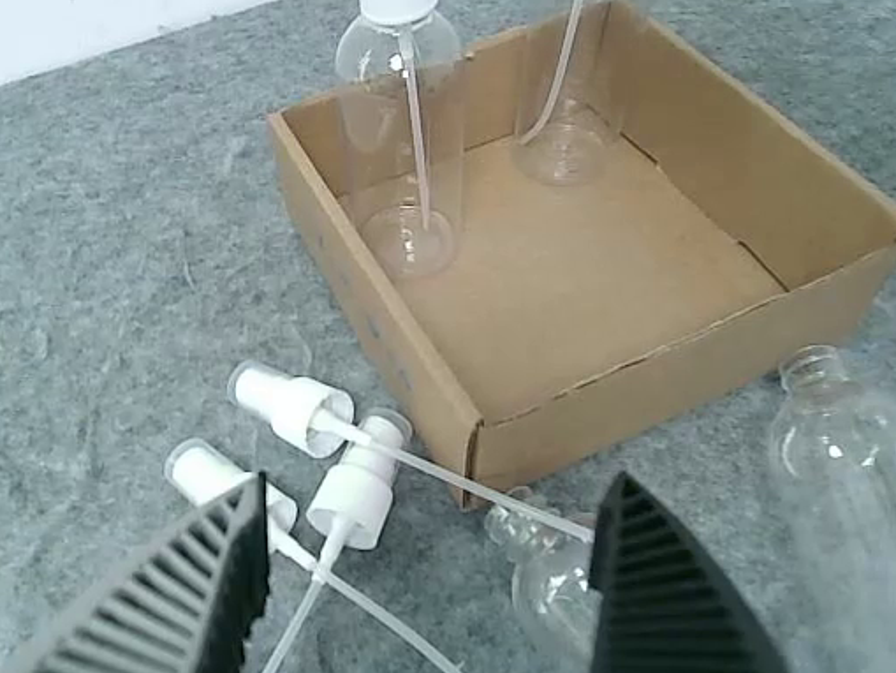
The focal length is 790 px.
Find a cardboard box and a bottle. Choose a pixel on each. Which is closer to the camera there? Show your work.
Cardboard box: at (601, 307), depth: about 29.5 cm
Bottle: at (398, 60), depth: about 24.0 cm
Compare the depths: 24.0 < 29.5
Closer: bottle
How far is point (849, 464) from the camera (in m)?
0.238
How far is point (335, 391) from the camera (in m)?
0.252
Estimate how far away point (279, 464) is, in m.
0.265
